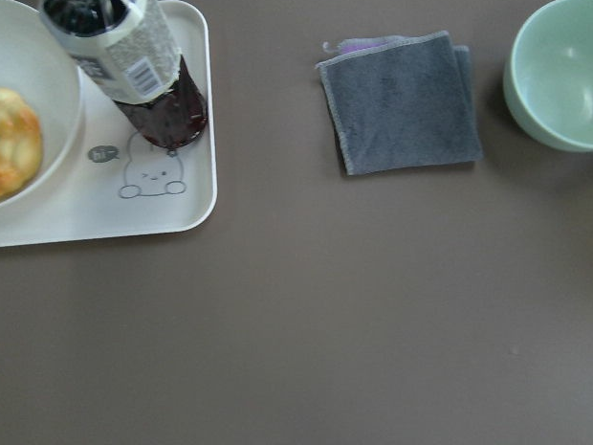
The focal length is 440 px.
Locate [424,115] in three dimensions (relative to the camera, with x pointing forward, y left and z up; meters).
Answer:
(0.413, -0.119, 0.100)

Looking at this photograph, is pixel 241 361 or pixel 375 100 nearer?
pixel 241 361

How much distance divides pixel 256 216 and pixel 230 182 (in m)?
0.039

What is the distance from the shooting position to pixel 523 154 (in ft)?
1.367

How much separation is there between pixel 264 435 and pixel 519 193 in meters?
0.314

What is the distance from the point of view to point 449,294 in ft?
1.296

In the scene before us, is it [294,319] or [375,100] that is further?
[375,100]

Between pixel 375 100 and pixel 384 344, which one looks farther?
pixel 375 100

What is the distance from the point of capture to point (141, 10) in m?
0.264

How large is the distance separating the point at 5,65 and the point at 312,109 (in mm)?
272

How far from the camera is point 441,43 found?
1.390ft

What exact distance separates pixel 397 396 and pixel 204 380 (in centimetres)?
16.5

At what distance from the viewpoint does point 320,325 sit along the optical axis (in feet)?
1.252

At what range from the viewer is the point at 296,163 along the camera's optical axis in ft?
1.309

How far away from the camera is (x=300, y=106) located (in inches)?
16.00

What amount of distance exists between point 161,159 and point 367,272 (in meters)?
0.210

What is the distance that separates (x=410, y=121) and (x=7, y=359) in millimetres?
402

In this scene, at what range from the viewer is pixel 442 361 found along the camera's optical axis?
1.270 feet

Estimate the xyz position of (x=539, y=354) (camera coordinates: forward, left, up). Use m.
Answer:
(0.396, -0.218, -0.118)

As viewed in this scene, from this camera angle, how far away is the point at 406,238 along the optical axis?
39.7cm

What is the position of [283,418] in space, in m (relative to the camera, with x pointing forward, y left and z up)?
(0.371, 0.011, -0.164)
